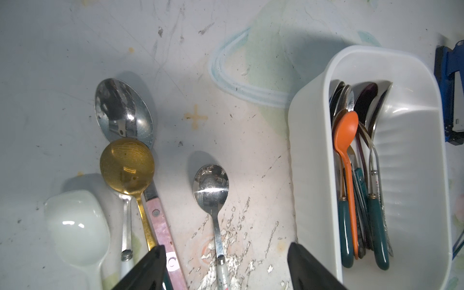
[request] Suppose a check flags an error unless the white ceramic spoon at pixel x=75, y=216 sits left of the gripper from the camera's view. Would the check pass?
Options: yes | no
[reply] yes
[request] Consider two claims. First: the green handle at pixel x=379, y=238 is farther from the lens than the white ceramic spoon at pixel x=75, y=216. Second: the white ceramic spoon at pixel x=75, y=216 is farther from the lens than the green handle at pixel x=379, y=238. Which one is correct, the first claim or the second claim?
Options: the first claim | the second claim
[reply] the first claim
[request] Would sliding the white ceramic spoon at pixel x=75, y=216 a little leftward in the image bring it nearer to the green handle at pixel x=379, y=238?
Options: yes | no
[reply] no
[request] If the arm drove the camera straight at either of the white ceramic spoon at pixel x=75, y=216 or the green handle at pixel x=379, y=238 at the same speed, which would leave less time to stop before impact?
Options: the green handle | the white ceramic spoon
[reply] the white ceramic spoon
